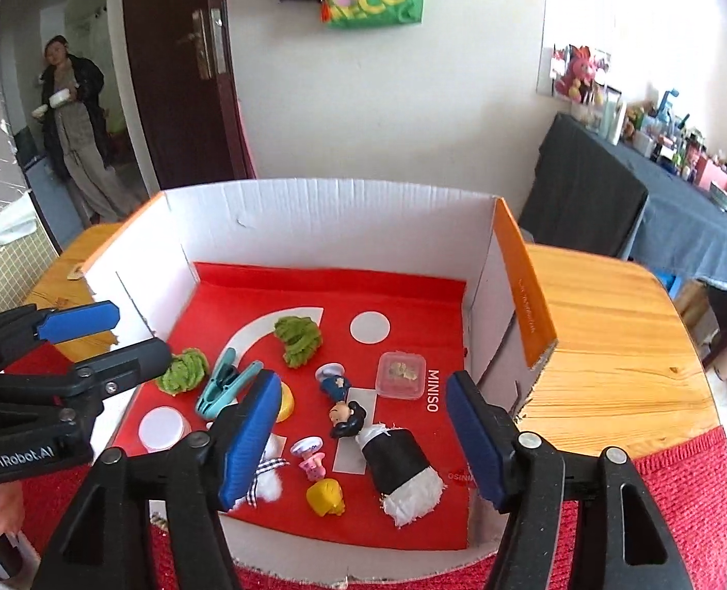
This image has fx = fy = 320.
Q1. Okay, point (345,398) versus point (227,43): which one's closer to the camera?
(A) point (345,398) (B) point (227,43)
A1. (A) point (345,398)

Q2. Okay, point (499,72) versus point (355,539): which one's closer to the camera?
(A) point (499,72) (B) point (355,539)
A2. (B) point (355,539)

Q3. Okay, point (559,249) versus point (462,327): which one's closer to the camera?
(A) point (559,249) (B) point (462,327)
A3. (B) point (462,327)

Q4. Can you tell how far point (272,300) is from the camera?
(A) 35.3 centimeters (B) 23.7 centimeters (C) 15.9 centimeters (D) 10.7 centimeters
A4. (B) 23.7 centimeters

